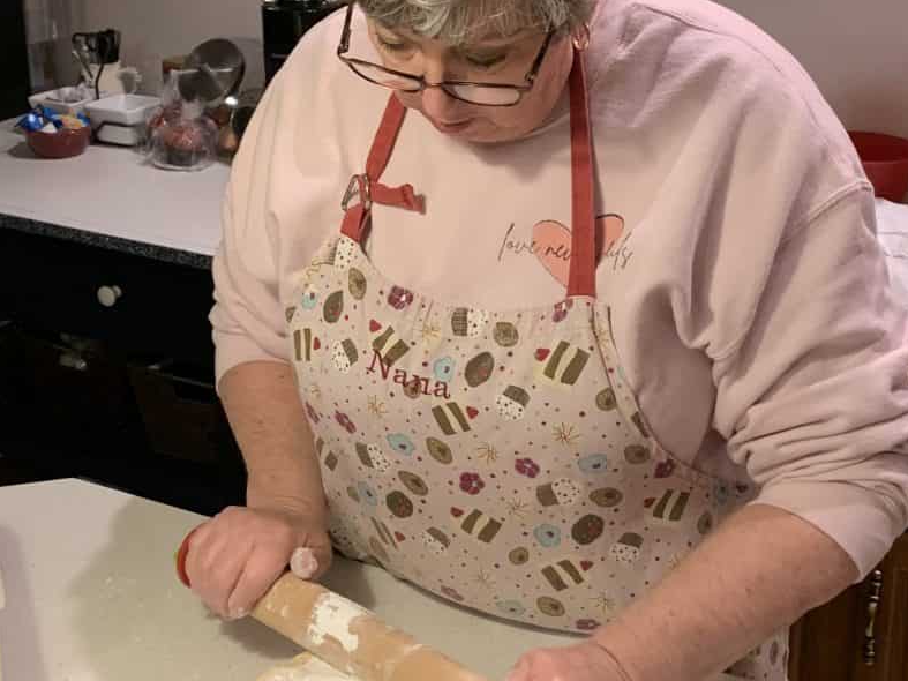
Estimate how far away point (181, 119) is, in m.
2.369
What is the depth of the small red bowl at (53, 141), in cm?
243.2
